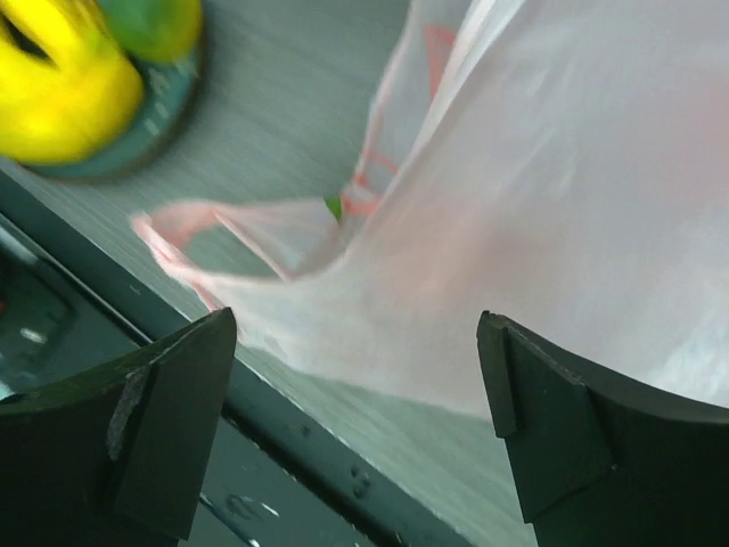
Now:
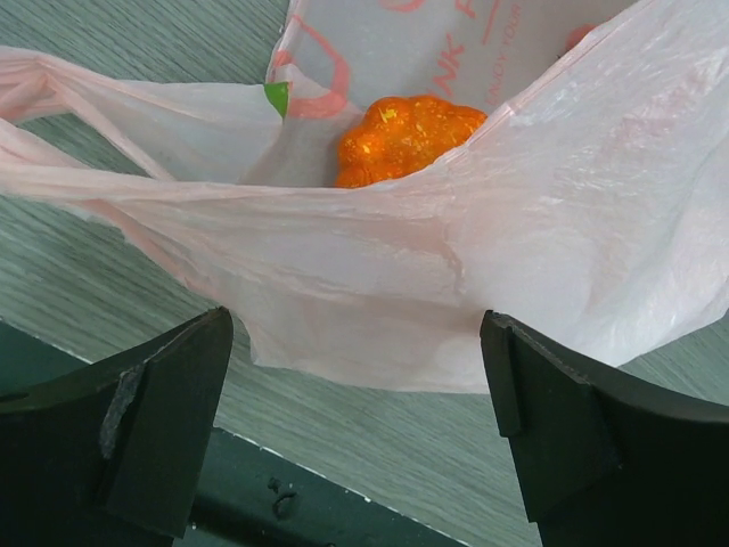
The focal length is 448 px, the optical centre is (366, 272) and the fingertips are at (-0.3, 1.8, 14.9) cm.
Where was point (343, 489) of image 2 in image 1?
[395, 484]
